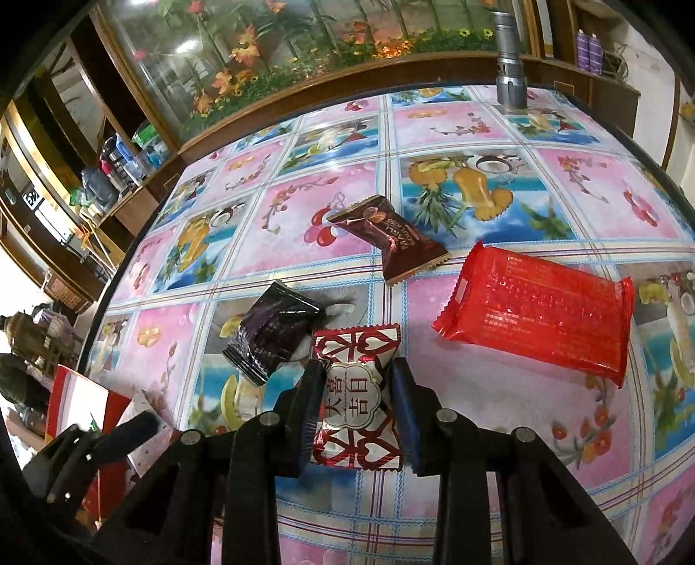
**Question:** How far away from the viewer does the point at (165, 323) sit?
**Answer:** 206mm

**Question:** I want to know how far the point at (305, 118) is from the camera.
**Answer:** 372mm

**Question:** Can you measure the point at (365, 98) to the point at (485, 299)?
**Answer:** 416mm

